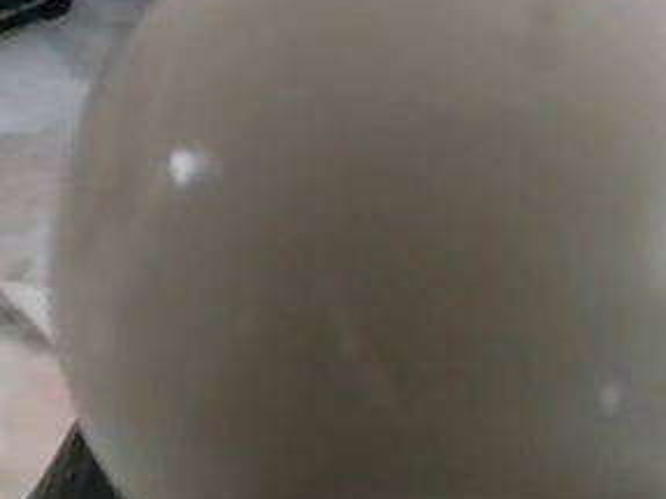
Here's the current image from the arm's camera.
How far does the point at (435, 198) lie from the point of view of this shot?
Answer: 5.1 cm
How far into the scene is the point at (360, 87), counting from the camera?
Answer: 5.3 cm
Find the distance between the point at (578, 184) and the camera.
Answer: 5.2 cm
